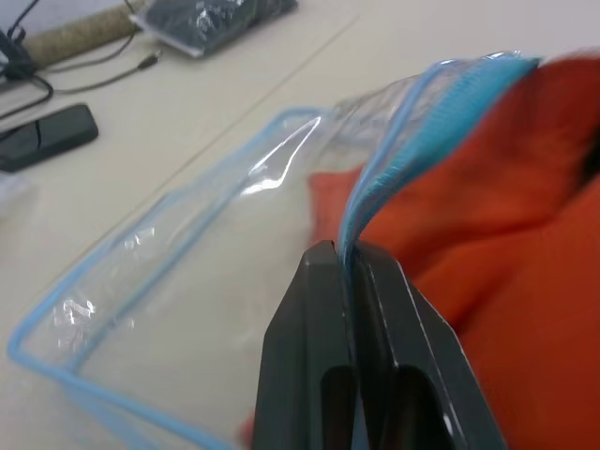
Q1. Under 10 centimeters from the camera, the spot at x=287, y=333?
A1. yep

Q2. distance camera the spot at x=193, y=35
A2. 48 centimeters

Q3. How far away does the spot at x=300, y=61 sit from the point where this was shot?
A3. 46 centimeters

